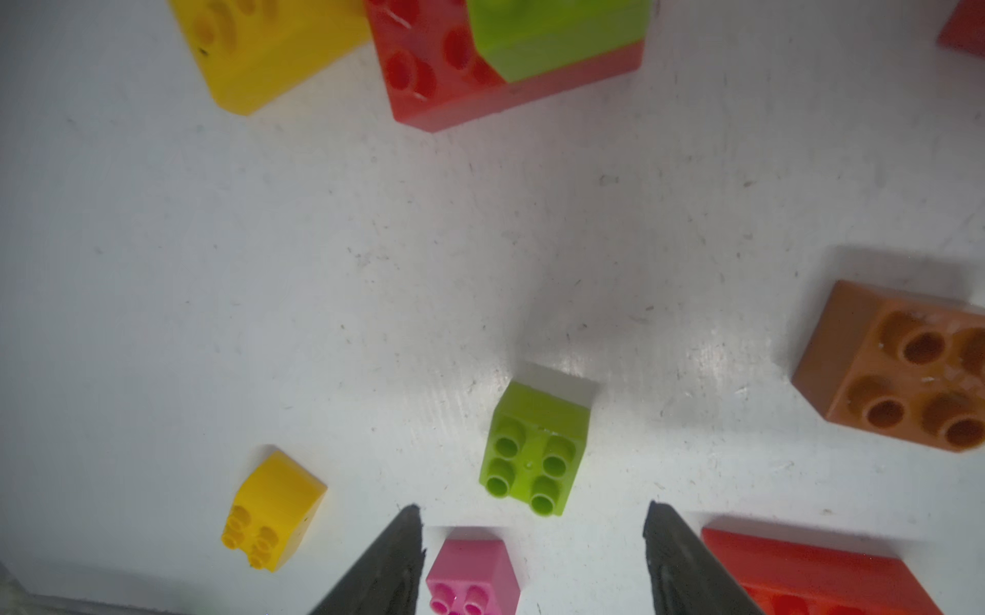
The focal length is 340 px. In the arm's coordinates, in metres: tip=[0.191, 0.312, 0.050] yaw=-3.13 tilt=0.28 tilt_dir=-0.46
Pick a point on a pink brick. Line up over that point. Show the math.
Pink brick: pixel (473, 586)
Spot straight below the gripper: (539, 464)
Offset right in the image ≈ -0.027 m
Offset up in the image ≈ -0.070 m
Image right, in the arm's axes = (cos(yaw), sin(yaw)) = (cos(-3.13), sin(-3.13)) = (-1.000, -0.012)
Image up, in the arm's axes = (-sin(yaw), cos(yaw)) = (0.012, -1.000)
Move = offset right × image right + offset up × image up = -0.027 × (-1.000, -0.012) + (-0.070) × (0.012, -1.000) = (0.026, 0.070) m
Goal = tip + move = (0.191, 0.312) + (0.026, 0.070) = (0.217, 0.382) m
Length of the move = √(0.026² + 0.070²) = 0.075 m
Already lined up (within 0.02 m)? 0.075 ≥ 0.02, so no
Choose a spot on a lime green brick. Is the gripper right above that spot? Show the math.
Lime green brick: pixel (538, 432)
Spot straight below the gripper: (539, 464)
Offset right in the image ≈ -0.001 m
Offset up in the image ≈ 0.009 m
Image right, in the arm's axes = (cos(yaw), sin(yaw)) = (cos(-3.13), sin(-3.13)) = (-1.000, -0.012)
Image up, in the arm's axes = (-sin(yaw), cos(yaw)) = (0.012, -1.000)
Move = offset right × image right + offset up × image up = -0.001 × (-1.000, -0.012) + 0.009 × (0.012, -1.000) = (0.001, -0.009) m
Goal = tip + move = (0.191, 0.312) + (0.001, -0.009) = (0.192, 0.303) m
Length of the move = √(0.001² + (-0.009)²) = 0.009 m
Lined up (within 0.02 m)? 0.009 < 0.02, so yes
